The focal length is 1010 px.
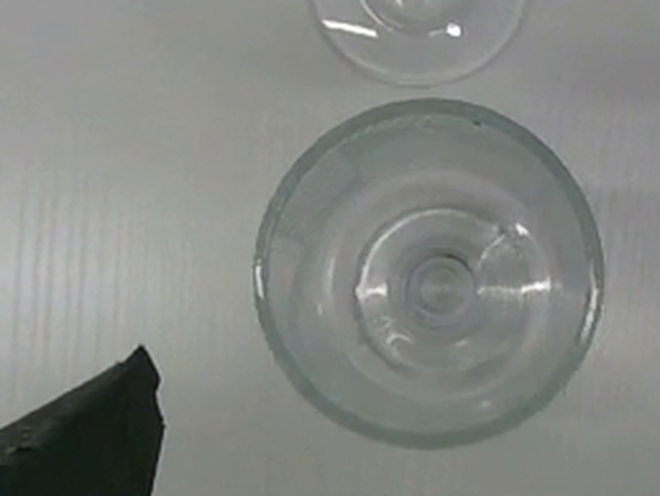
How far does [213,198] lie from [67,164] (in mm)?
46

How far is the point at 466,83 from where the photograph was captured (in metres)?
0.310

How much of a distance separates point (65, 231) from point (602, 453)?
17.7cm

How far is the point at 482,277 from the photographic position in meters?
0.288

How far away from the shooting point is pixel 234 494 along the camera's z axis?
30.9 centimetres

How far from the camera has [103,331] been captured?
0.318m

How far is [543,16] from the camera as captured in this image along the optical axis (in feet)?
1.012

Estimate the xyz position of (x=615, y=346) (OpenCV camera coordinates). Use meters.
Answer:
(0.087, 0.030, 0.297)

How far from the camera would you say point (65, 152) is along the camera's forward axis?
325 millimetres

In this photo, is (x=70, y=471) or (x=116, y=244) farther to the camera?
(x=116, y=244)

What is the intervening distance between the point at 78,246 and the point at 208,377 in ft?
0.186

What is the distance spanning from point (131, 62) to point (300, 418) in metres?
0.122

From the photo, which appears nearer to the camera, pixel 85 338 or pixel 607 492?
pixel 607 492

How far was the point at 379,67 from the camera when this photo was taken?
313mm

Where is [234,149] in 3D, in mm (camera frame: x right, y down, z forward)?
(-28, -30, 318)

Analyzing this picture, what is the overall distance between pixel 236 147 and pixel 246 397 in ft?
0.252

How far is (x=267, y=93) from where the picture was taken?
0.318m

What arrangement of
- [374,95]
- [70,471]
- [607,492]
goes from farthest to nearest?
[374,95] → [607,492] → [70,471]

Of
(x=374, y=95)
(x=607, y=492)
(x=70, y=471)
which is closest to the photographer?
(x=70, y=471)

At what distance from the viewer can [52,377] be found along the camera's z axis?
1.047 feet

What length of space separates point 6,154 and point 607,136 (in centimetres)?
18.5

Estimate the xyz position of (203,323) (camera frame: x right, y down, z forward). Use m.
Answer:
(-0.037, 0.023, 0.314)

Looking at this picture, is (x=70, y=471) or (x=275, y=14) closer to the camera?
(x=70, y=471)
